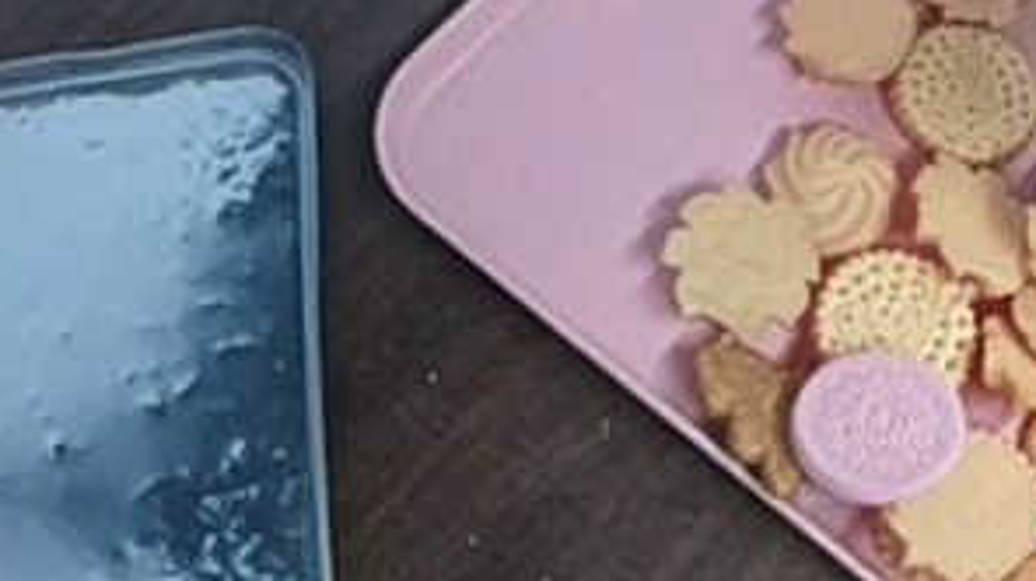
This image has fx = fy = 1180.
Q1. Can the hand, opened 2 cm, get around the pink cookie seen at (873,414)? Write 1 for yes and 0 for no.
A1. 0

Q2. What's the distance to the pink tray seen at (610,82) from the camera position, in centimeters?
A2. That's 34.3 cm.

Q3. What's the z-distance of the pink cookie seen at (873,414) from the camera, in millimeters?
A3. Depth: 302 mm.

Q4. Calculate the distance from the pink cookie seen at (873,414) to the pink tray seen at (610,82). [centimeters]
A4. Straight line: 12.8 cm.

